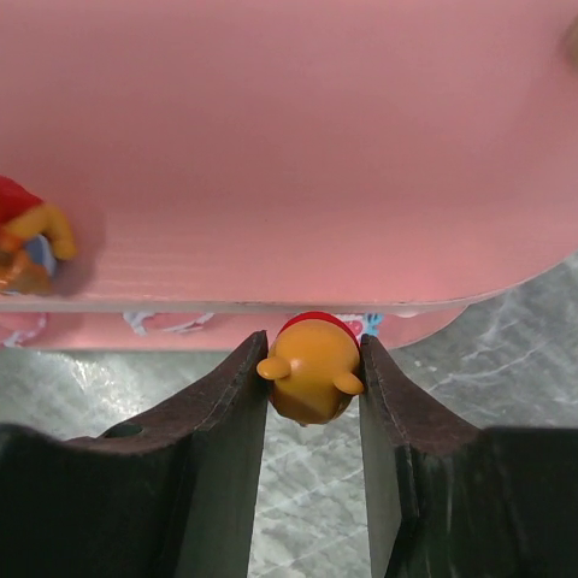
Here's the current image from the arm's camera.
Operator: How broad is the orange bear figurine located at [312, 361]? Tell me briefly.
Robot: Best guess: 2.7cm.
